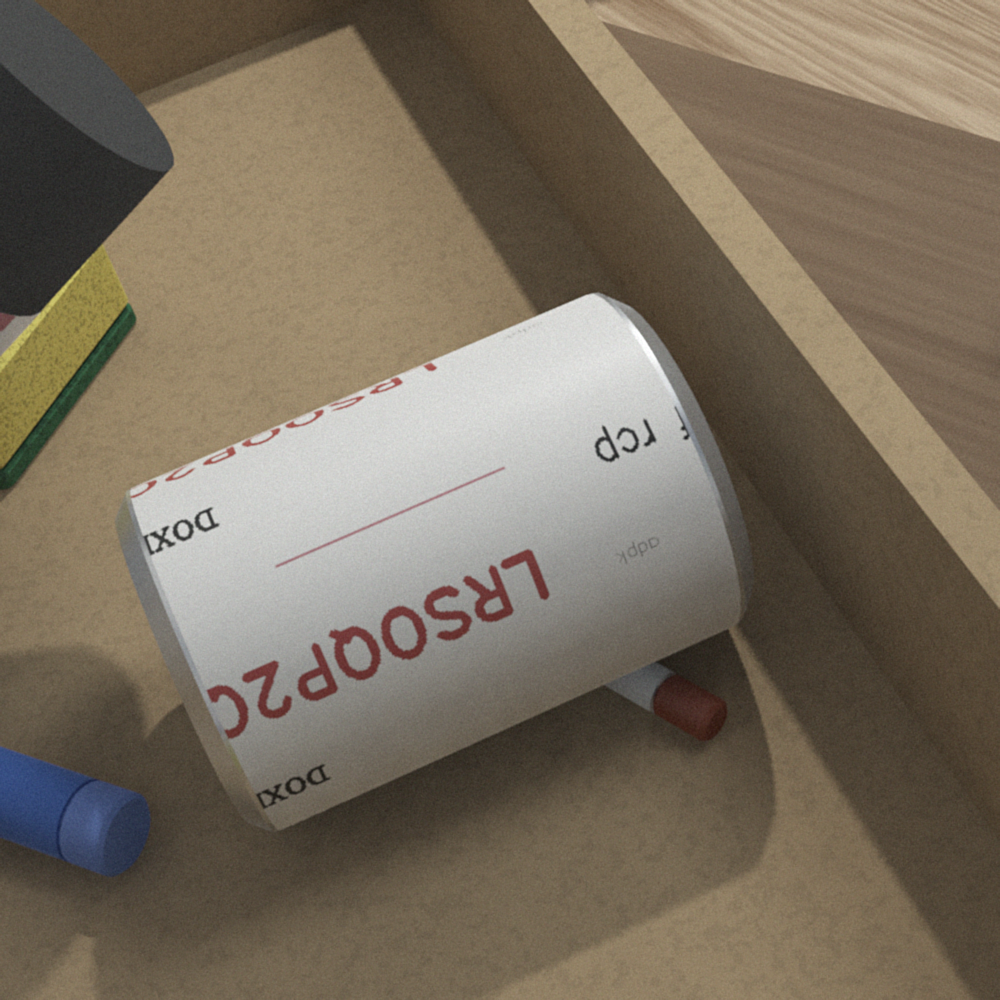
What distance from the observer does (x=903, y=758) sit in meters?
0.372

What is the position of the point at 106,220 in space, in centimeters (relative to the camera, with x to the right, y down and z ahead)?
(-7.6, -5.4, 36.0)

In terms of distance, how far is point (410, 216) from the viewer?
50.4cm

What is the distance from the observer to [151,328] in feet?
1.621

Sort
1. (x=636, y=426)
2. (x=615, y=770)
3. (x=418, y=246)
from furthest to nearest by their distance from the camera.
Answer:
(x=418, y=246)
(x=615, y=770)
(x=636, y=426)

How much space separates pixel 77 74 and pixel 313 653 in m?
0.125

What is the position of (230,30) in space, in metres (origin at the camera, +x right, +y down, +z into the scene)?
(-0.081, -0.141, 0.560)

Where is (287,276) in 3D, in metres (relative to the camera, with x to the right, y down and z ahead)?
(-0.057, -0.060, 0.498)

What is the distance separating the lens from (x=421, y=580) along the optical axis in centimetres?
34.1

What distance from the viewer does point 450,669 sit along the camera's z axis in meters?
0.346

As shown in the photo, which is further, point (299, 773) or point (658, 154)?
point (658, 154)

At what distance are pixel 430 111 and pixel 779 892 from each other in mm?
265

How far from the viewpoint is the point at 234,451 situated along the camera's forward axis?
36.3 centimetres

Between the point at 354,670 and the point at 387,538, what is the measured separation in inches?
0.98

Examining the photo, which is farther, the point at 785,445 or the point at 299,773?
the point at 785,445

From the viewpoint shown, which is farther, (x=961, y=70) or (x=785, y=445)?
(x=961, y=70)

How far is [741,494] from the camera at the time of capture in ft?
1.385

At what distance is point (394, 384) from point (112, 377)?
143 mm

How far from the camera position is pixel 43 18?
379mm

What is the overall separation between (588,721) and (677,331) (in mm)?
97

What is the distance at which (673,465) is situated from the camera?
347 millimetres

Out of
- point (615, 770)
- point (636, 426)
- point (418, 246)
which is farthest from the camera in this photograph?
point (418, 246)

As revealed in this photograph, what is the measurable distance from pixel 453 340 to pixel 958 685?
177mm
